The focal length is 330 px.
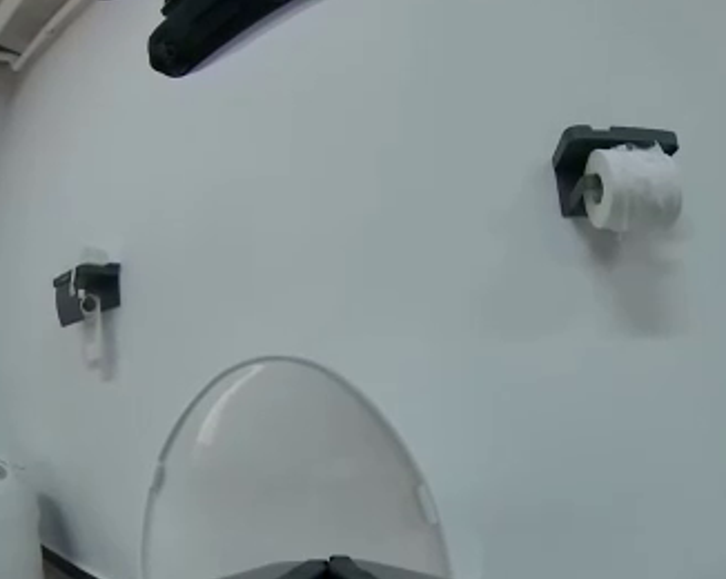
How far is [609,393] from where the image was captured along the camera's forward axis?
43.2 cm

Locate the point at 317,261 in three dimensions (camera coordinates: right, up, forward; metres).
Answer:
(-0.078, 0.049, 0.590)

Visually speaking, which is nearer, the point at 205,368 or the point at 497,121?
the point at 497,121

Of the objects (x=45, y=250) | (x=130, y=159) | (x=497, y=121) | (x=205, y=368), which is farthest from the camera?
(x=45, y=250)

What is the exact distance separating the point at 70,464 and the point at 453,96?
1.398 m

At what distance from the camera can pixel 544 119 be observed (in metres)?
0.524

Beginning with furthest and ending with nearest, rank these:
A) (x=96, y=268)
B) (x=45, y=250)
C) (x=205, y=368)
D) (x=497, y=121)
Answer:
(x=45, y=250), (x=96, y=268), (x=205, y=368), (x=497, y=121)

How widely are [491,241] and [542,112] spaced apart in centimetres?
24.2

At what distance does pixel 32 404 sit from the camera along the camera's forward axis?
84.2cm

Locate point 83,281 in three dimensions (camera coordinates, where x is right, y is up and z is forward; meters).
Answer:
(-0.657, 0.061, 0.669)

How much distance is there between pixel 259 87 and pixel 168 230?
0.363 meters

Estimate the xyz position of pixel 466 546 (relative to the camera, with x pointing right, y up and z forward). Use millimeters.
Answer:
(186, -411, 438)

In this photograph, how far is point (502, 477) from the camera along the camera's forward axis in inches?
17.69

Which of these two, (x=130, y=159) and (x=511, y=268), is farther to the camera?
(x=130, y=159)

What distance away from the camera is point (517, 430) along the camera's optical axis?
458 millimetres

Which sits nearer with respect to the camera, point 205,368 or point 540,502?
point 540,502

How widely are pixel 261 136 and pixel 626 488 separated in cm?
89.5

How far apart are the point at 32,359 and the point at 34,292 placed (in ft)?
0.780

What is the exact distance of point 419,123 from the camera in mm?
579

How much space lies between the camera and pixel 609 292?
1.502 ft

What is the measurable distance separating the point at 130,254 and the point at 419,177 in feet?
2.230

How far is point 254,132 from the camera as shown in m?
0.673

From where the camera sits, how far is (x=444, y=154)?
0.559 m
